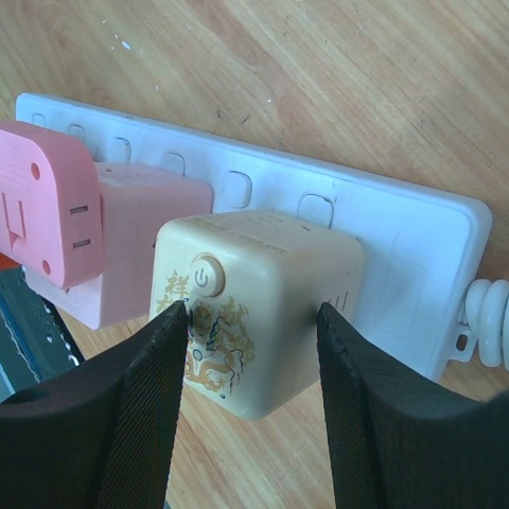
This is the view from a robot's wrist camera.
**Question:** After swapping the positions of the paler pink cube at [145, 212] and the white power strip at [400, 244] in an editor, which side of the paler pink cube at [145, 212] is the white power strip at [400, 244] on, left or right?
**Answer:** left

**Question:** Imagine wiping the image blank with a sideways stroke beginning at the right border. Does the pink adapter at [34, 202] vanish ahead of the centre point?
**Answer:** no

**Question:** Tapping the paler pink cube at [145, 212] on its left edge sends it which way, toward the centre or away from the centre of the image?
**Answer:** toward the centre

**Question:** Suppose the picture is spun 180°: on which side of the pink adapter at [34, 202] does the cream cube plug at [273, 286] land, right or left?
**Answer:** left

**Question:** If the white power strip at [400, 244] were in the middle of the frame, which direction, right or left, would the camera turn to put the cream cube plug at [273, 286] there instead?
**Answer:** left

